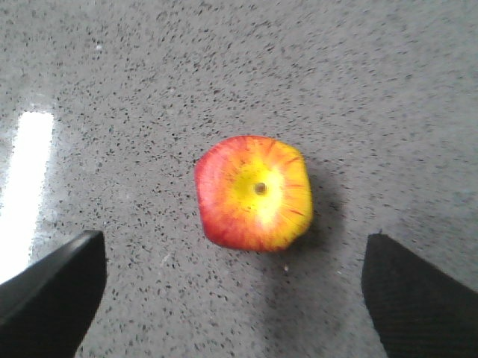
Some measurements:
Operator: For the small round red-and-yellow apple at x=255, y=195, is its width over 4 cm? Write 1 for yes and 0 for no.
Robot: 1
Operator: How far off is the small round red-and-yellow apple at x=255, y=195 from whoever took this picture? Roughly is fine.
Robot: 20 cm
